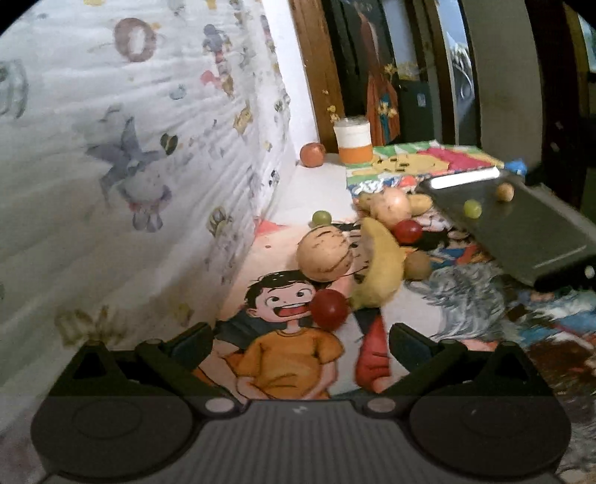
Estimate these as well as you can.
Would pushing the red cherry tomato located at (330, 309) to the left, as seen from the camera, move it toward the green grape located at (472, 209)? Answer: no
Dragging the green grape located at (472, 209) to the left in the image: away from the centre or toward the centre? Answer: toward the centre
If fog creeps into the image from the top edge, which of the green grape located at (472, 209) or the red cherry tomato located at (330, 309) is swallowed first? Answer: the green grape
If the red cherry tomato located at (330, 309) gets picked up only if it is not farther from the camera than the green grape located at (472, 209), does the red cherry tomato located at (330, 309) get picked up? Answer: yes
